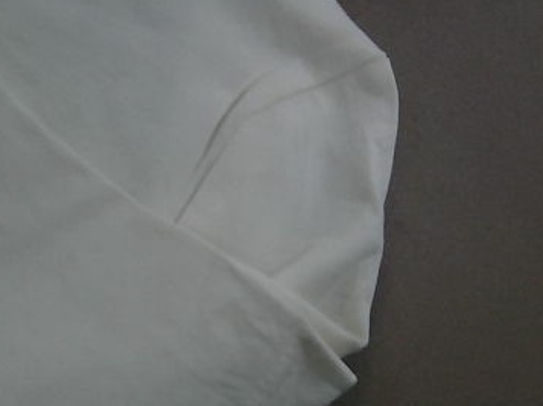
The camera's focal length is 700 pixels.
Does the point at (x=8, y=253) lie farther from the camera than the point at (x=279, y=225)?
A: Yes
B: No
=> B
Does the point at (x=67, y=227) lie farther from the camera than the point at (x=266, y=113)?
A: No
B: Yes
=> A
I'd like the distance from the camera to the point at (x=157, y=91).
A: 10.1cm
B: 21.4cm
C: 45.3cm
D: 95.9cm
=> B
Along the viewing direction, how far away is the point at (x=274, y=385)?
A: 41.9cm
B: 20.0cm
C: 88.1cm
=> B
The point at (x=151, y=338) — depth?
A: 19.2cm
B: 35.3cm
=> A
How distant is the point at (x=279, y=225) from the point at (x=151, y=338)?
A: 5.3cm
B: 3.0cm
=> A
